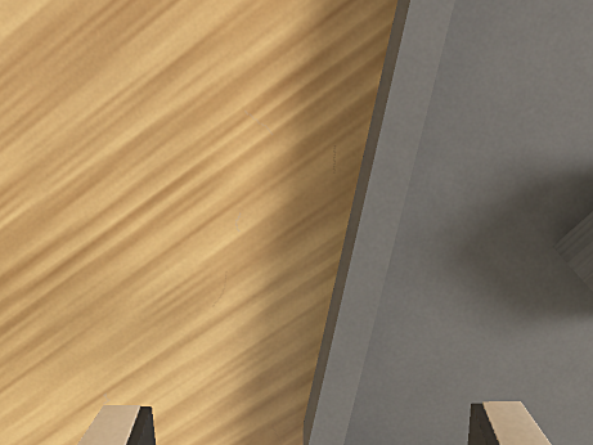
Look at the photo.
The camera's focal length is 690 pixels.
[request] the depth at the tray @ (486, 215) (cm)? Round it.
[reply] 14
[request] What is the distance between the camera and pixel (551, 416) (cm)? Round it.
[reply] 16
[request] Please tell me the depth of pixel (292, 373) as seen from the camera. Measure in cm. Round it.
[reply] 16
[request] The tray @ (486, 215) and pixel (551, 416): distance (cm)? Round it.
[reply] 5
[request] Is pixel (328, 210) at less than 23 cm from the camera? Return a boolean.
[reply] true
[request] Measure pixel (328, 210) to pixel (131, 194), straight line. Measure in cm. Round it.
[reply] 4
